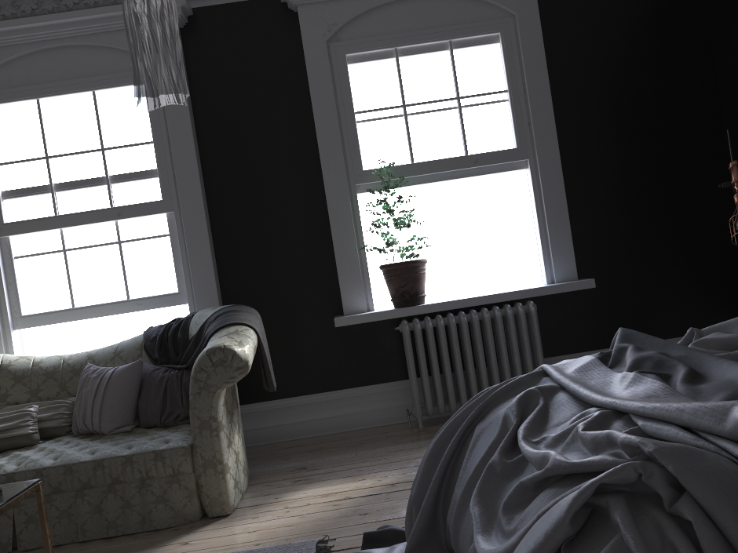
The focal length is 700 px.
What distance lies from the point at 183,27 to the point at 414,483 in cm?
412

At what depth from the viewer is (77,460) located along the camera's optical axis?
384 cm

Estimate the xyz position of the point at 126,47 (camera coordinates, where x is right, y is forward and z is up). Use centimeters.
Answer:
(-185, 532, 174)

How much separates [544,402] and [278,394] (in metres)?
3.38

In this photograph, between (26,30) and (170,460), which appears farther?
(26,30)

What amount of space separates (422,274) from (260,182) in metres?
1.47

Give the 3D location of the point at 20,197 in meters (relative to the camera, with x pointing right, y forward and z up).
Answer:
(-2.67, 5.36, 0.61)

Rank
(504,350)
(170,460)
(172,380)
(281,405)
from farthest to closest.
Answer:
(281,405)
(504,350)
(172,380)
(170,460)

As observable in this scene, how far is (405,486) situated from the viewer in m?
3.87

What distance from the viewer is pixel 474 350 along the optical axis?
17.5ft

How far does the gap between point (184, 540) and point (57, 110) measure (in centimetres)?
351

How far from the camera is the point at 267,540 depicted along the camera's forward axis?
3.35 metres

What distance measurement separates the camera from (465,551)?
2.36m

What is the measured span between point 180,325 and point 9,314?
157cm

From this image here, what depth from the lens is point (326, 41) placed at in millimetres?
5392

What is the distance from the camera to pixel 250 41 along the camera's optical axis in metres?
5.48

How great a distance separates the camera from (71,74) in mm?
5358

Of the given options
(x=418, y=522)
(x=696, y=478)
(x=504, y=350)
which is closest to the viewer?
(x=696, y=478)

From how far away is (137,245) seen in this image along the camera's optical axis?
543cm

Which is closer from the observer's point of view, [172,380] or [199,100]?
[172,380]

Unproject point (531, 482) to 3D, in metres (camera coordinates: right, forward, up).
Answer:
(0.43, 1.85, -0.55)

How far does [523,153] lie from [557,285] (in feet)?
3.51

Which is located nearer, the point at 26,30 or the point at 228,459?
the point at 228,459
